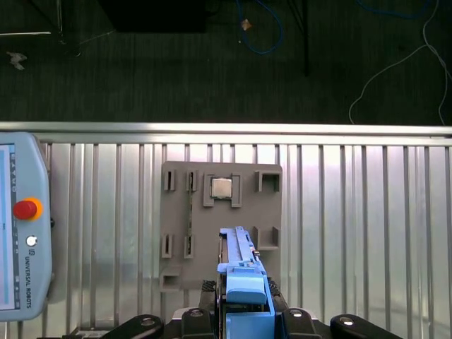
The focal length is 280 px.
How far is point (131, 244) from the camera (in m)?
0.478
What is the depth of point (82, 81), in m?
1.293
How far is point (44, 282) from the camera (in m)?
0.430
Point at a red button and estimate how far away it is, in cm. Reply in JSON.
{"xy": [24, 210], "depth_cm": 41.4}
